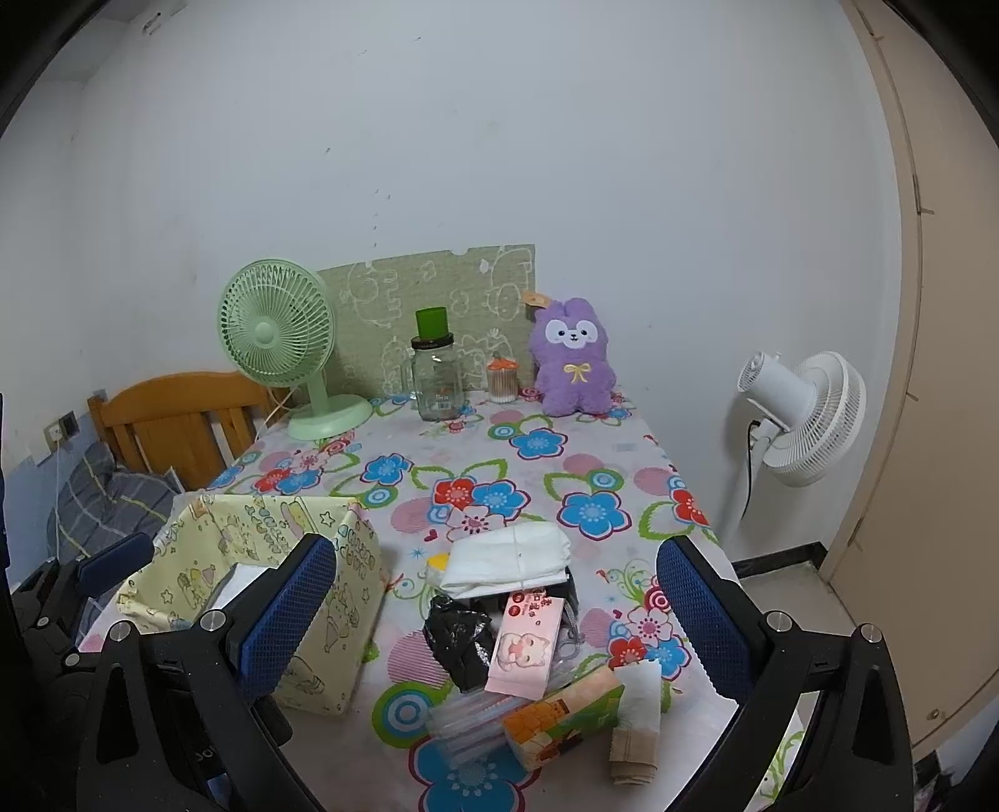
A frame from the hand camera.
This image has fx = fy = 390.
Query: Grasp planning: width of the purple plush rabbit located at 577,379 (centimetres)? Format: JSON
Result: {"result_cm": 12}
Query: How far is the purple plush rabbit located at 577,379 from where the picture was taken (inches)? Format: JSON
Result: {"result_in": 24}
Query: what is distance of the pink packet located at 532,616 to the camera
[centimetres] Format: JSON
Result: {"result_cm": 24}
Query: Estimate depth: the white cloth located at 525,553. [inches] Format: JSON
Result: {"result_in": 10}
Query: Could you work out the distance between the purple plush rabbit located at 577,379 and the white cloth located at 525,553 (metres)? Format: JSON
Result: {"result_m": 0.41}
